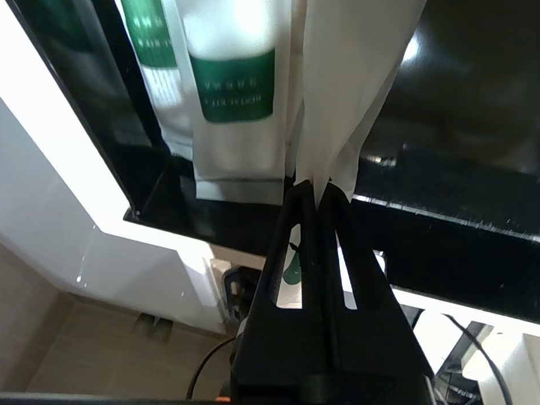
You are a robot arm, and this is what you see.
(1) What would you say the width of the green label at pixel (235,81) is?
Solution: 2.5 cm
